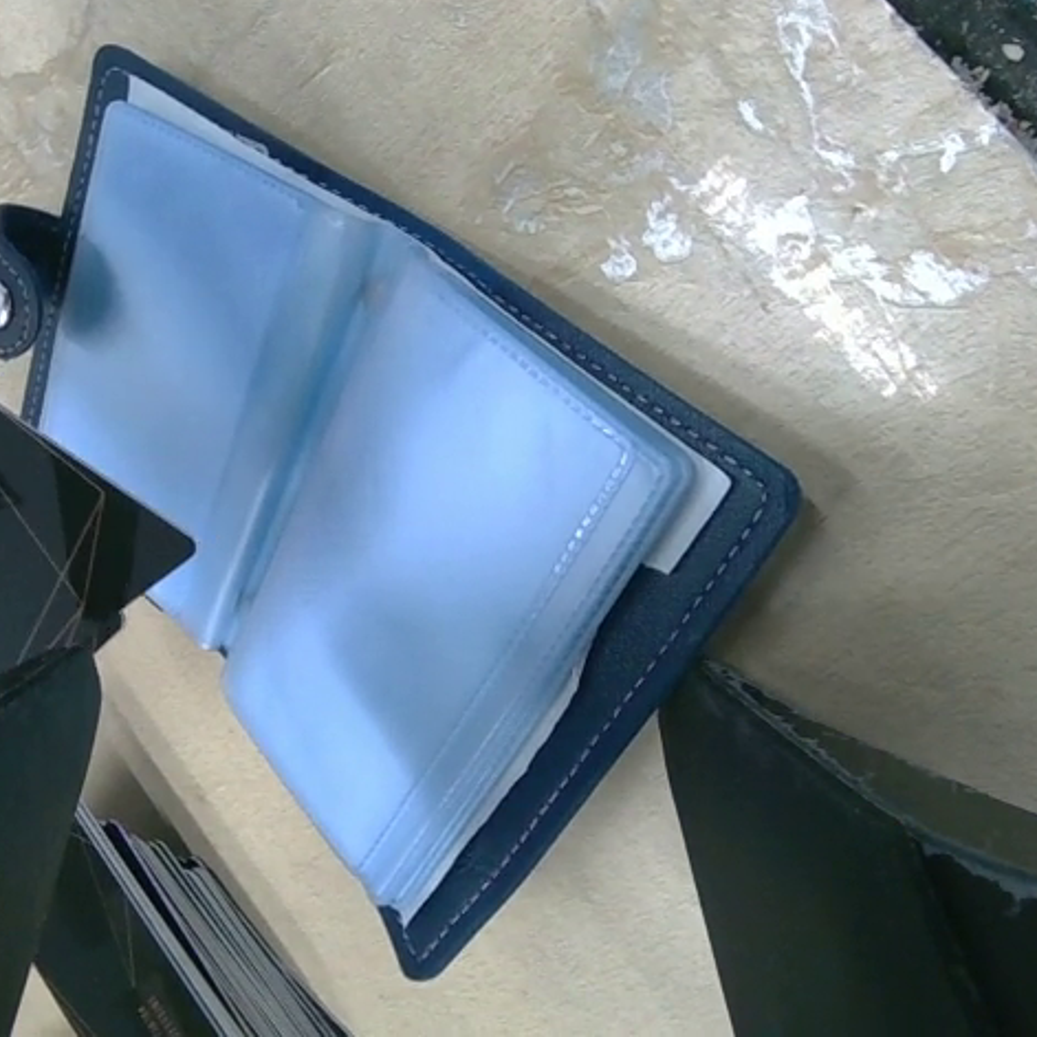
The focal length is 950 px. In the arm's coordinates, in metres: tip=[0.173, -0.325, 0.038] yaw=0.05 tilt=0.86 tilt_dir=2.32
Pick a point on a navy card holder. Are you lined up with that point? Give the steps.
Navy card holder: at (483, 525)
Where the gripper would land if it went straight down: (418, 649)
Offset right in the picture ≈ 0.011 m
Offset up in the picture ≈ 0.022 m
Picture right, in the arm's axes = (cos(yaw), sin(yaw)) = (cos(0.05), sin(0.05)) = (0.999, 0.050)
Picture up, in the arm's axes = (-sin(yaw), cos(yaw)) = (-0.050, 0.999)
Move = offset right * picture right + offset up * picture up = 0.011 * (0.999, 0.050) + 0.022 * (-0.050, 0.999) = (0.010, 0.023) m
Target = tip + move = (0.173, -0.325) + (0.010, 0.023) = (0.183, -0.302) m
Distance to move = sqrt(0.010^2 + 0.023^2) = 0.025 m
Lined up (within 0.02 m)? 0.025 >= 0.02, so no
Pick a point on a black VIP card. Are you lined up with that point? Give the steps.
Black VIP card: at (16, 551)
Where the gripper would land if it went straight down: (418, 649)
Offset right in the picture ≈ -0.038 m
Offset up in the picture ≈ 0.021 m
Picture right, in the arm's axes = (cos(yaw), sin(yaw)) = (cos(0.05), sin(0.05)) = (0.999, 0.050)
Picture up, in the arm's axes = (-sin(yaw), cos(yaw)) = (-0.050, 0.999)
Move = offset right * picture right + offset up * picture up = -0.038 * (0.999, 0.050) + 0.021 * (-0.050, 0.999) = (-0.039, 0.019) m
Target = tip + move = (0.173, -0.325) + (-0.039, 0.019) = (0.134, -0.306) m
Distance to move = sqrt((-0.039)^2 + 0.019^2) = 0.043 m
Lined up (within 0.02 m)? 0.043 >= 0.02, so no
